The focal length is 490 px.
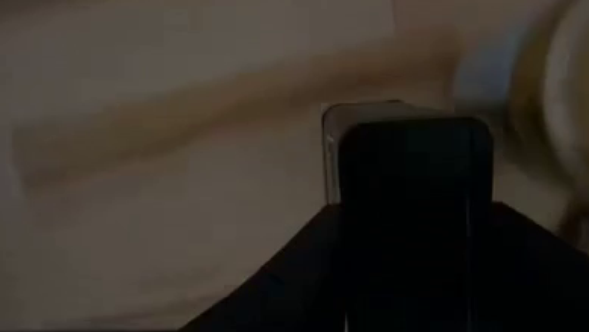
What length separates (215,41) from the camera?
0.705ft

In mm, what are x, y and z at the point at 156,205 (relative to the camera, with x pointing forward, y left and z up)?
(230, 60, -17)

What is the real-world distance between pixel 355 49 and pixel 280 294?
159 millimetres

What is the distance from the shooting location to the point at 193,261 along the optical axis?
23.2 centimetres

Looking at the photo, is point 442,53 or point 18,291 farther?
point 18,291

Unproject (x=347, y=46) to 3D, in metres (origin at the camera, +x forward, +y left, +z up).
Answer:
(0.207, -0.023, 0.051)

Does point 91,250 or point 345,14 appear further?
point 91,250

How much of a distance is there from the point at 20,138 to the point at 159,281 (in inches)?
3.47

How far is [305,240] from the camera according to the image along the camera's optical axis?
0.08 m

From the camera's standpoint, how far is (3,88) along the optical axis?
0.23 metres

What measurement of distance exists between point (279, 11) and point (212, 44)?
1.27 inches

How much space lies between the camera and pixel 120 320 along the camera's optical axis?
241 mm

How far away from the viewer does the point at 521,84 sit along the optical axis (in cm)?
19.9

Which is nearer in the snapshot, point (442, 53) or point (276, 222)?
point (442, 53)

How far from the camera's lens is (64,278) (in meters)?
0.24

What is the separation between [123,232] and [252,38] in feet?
0.34

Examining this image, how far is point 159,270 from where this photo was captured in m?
0.23

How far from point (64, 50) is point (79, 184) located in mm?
59

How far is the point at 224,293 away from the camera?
0.23m

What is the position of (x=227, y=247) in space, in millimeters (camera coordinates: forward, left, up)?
(229, 29, -36)

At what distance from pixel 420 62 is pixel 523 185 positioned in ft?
0.23
